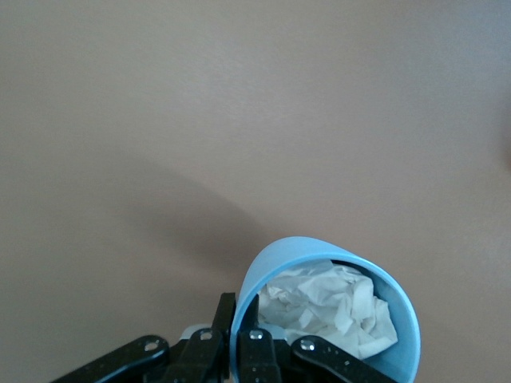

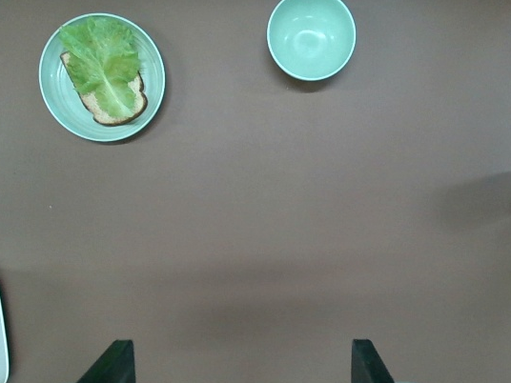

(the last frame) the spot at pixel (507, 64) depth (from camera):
61.3 centimeters.
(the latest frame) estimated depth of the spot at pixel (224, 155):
62.7 centimeters.
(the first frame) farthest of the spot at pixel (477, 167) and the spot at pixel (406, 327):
The spot at pixel (477, 167).
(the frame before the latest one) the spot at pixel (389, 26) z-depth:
25.9 centimeters.
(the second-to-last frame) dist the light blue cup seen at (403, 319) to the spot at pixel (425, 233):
16.2 centimeters.
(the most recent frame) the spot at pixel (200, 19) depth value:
61.6 centimeters.
